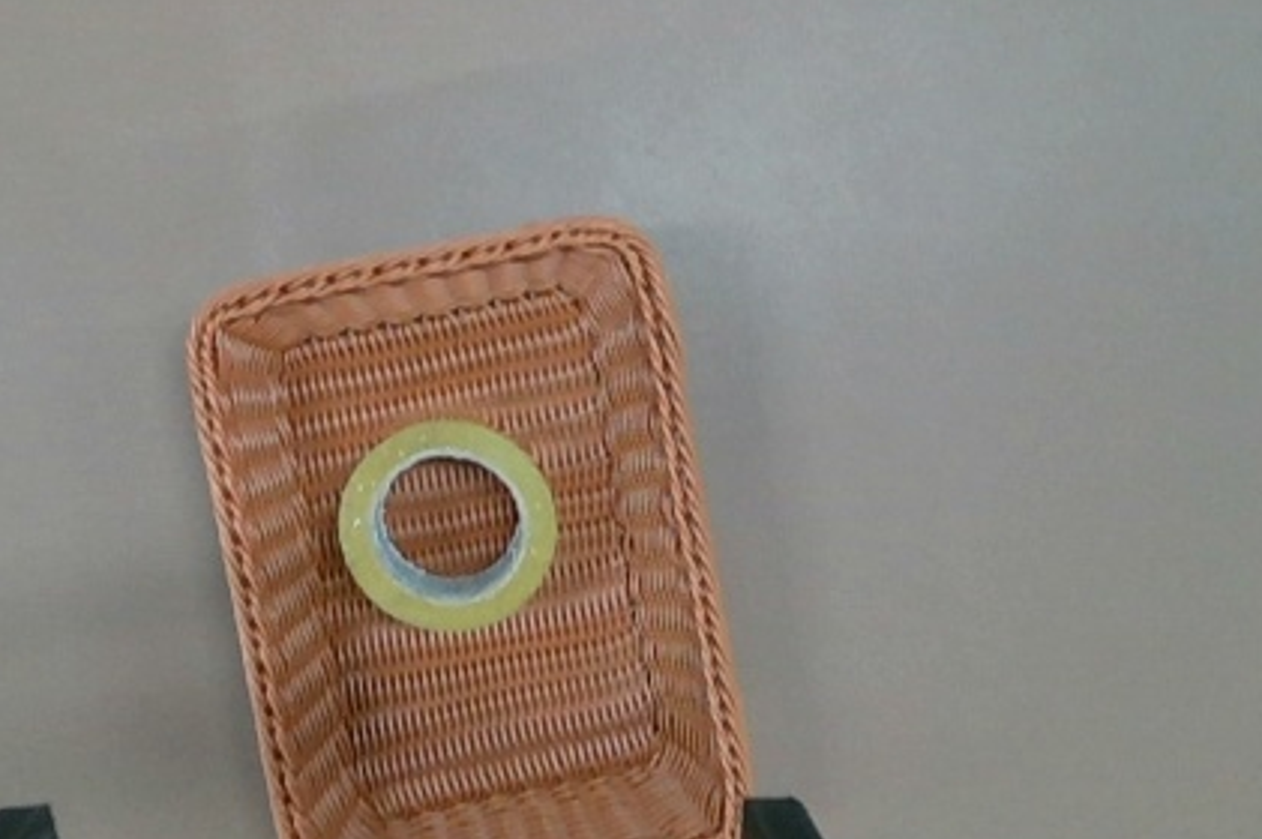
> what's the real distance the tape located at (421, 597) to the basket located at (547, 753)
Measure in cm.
12.6cm
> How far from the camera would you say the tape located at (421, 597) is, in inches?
24.2in
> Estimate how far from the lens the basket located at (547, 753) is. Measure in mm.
658mm
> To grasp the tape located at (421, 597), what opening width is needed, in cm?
11.4cm
